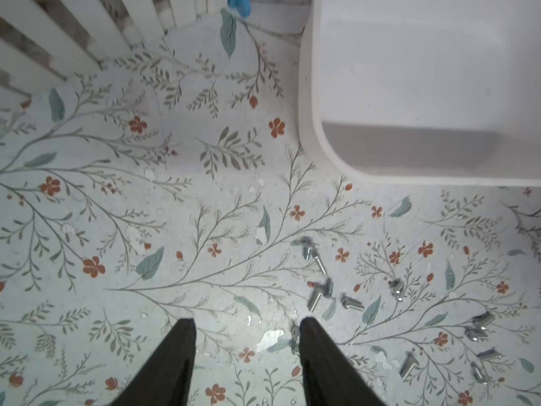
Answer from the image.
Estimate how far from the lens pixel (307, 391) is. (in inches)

Roughly 3 in.

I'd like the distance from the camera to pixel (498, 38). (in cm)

Roughly 24 cm.

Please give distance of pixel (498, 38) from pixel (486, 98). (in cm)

Roughly 5 cm.

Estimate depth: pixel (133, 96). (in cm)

Roughly 19 cm.

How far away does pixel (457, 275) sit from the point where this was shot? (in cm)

Roughly 26 cm.

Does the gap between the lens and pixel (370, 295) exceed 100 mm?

Yes.

